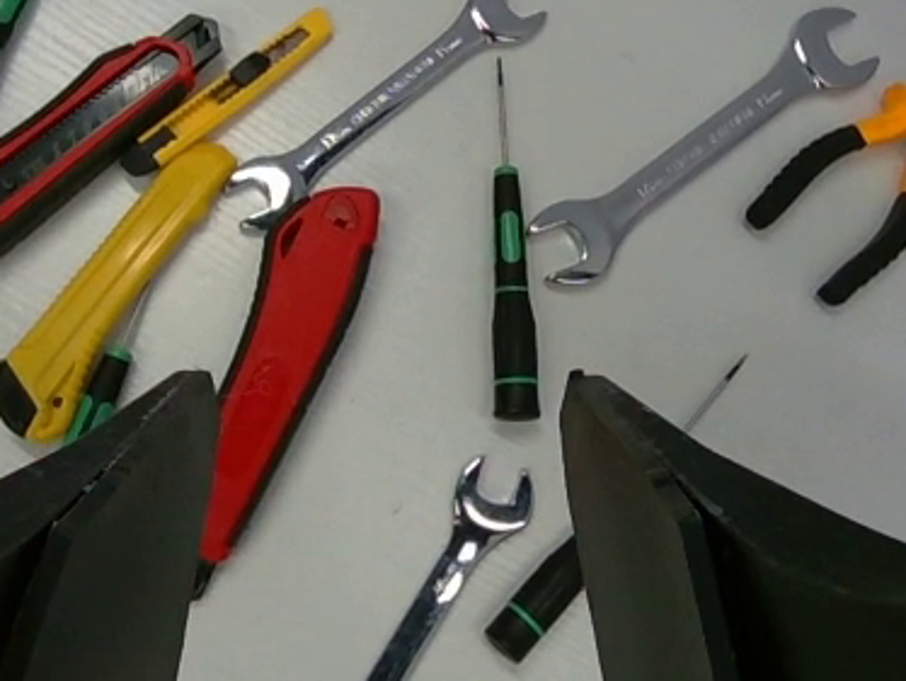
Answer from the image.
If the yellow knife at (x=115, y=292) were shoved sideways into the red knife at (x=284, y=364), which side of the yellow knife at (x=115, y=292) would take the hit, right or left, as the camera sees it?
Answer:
right
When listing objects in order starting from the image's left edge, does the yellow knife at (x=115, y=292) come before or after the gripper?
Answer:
before
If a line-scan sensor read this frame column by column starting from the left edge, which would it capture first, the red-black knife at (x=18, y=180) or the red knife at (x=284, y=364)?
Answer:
the red-black knife
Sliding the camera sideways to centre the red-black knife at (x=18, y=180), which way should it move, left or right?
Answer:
left
